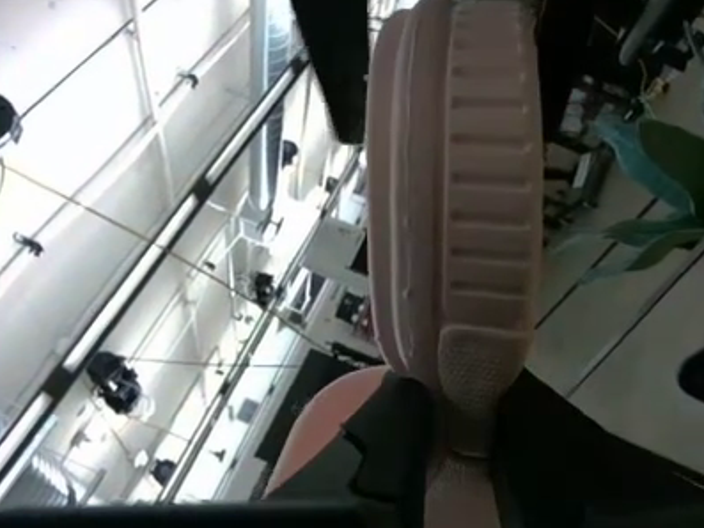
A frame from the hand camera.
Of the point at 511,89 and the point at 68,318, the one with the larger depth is the point at 68,318.
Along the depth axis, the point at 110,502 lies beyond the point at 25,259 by 1.11 meters.
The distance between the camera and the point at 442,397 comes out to 0.09 meters.
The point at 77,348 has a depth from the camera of 2.73 meters.
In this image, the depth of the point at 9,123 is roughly 2.53 meters.
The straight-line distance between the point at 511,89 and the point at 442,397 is 0.05 meters.
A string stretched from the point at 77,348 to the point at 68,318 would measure 1.12 meters.
